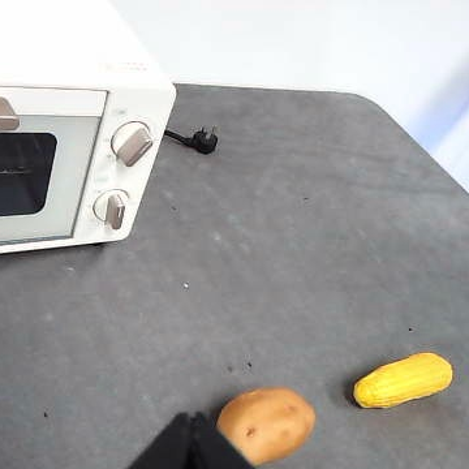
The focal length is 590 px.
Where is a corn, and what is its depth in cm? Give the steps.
Pixel: (418, 377)
Edges: (396, 360), (408, 400)
Span in the image = √((408 - 396)² + (400 - 360)²) = 42 px
Physical span ≈ 4.2 cm
Depth = focal length · physical span / span in the image = 590 · 4.2 / 42 = 59.0 cm
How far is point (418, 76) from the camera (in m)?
1.21
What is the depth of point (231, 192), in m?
0.79
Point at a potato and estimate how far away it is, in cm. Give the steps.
Pixel: (267, 422)
Edges: (242, 393), (295, 449)
Span in the image = √((295 - 242)² + (449 - 393)²) = 77 px
Physical span ≈ 6.4 cm
Depth = focal length · physical span / span in the image = 590 · 6.4 / 77 = 49.0 cm
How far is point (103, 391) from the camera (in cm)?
52.3
